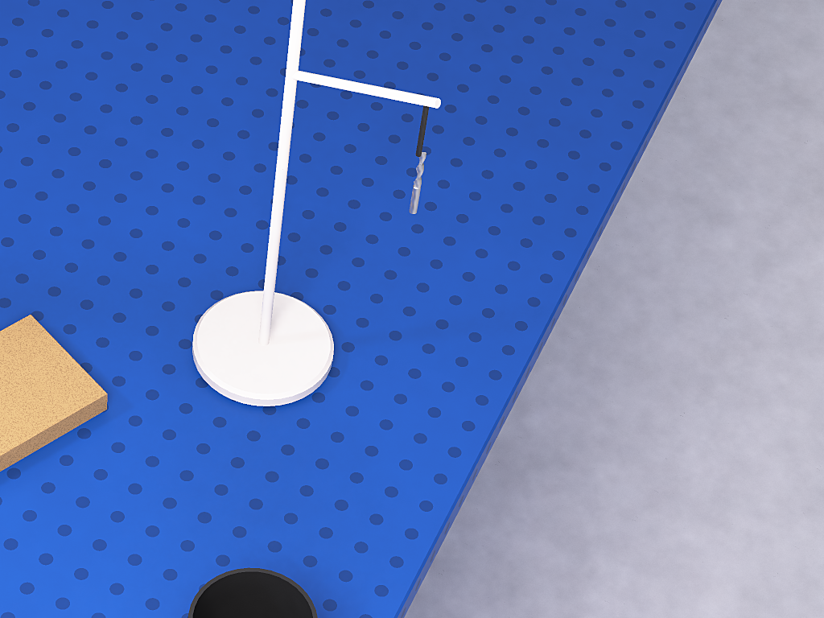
the spot at (x=681, y=157) camera distance	9.9ft
the spot at (x=25, y=441) camera depth	6.1ft
the spot at (x=298, y=76) depth from viewpoint	5.6ft
foreground pick, the spot at (x=250, y=574) vs the spot at (x=286, y=209)	The spot at (x=250, y=574)
distance between the spot at (x=25, y=441) and the spot at (x=298, y=76)	1.1ft
the spot at (x=249, y=382) camera depth	6.3ft
